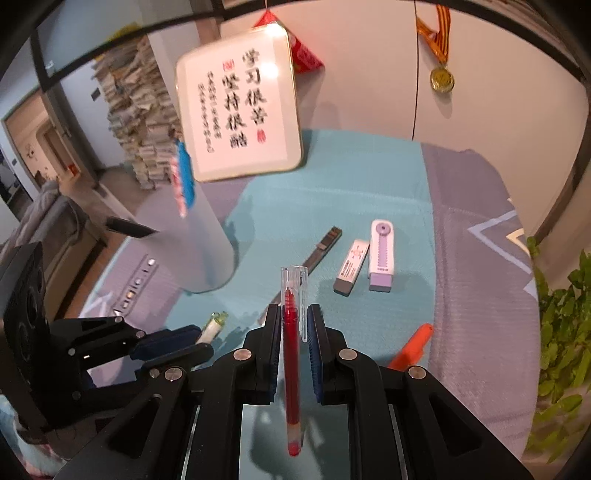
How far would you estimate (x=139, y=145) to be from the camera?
3.465 feet

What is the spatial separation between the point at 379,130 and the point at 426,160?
0.276 metres

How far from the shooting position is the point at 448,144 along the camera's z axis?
439mm

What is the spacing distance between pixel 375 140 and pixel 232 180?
25.4 centimetres

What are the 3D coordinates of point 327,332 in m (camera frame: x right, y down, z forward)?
(0.015, 0.036, 0.097)

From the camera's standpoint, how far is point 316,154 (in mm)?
341

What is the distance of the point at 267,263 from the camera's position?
0.762 feet

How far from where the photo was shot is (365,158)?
0.317 m

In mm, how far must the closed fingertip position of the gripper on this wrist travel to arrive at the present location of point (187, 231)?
102

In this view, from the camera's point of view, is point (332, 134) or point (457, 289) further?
point (332, 134)

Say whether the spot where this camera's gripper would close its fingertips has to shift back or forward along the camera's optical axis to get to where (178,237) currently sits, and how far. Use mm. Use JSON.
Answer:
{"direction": "forward", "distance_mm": 29}

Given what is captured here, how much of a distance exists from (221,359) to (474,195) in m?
0.350

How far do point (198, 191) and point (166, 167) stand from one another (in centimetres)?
121.4

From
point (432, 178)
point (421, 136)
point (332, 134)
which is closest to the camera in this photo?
point (432, 178)

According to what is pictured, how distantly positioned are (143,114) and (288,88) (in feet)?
3.427

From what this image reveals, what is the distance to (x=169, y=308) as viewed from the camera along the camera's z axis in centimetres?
21.6

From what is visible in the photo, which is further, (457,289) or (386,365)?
(457,289)

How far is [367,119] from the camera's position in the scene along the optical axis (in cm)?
50.1

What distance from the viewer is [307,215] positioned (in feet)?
0.859

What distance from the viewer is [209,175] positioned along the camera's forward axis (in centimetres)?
33.7

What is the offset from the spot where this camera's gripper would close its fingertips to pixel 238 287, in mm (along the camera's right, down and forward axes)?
(-56, -2, 92)

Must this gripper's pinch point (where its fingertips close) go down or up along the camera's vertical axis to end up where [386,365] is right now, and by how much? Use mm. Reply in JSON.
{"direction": "down", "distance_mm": 54}

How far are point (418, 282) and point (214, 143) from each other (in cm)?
33.4

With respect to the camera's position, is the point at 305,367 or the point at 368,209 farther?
the point at 368,209

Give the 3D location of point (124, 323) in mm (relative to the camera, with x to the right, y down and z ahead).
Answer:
(-134, 56, 138)

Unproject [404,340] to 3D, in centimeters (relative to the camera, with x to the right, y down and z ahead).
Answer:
(9.2, 7.3, 16.3)

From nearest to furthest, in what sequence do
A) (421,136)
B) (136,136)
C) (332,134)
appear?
(332,134) → (421,136) → (136,136)
